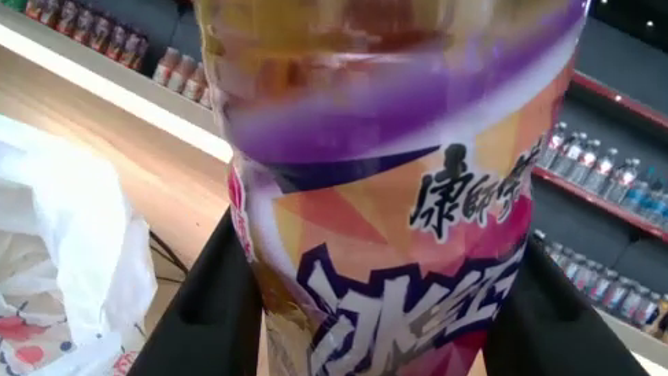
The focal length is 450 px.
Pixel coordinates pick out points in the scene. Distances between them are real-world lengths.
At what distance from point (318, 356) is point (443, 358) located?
0.084 ft

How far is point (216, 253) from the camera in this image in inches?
4.00

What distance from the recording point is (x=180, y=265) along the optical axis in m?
0.560

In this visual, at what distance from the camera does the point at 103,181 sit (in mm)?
384

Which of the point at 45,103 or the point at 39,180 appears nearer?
the point at 39,180

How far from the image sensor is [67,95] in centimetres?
57.6

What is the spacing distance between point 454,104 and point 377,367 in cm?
5.3

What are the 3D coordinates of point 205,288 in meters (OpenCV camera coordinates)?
(-0.027, 0.021, 0.093)

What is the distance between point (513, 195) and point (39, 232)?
42.7cm

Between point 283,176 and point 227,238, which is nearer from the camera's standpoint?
point 283,176

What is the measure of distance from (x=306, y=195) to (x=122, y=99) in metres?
0.390

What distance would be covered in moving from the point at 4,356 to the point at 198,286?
337 millimetres

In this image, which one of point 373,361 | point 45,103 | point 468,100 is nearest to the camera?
point 468,100

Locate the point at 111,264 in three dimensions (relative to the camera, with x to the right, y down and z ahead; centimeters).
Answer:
(-17.8, 6.1, 35.5)

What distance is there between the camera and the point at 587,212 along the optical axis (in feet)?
6.364

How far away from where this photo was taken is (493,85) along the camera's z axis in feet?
0.221

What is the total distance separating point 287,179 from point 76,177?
14.60 inches

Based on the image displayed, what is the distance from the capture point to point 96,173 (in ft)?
1.264

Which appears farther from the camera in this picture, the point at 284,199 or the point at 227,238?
the point at 227,238

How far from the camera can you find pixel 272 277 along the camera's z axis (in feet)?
0.290

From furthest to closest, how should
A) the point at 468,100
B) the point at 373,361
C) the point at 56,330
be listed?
the point at 56,330
the point at 373,361
the point at 468,100

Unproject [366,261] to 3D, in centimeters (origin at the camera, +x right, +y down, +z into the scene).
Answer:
(0.6, 1.3, 7.8)

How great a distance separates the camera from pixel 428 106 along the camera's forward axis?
66mm
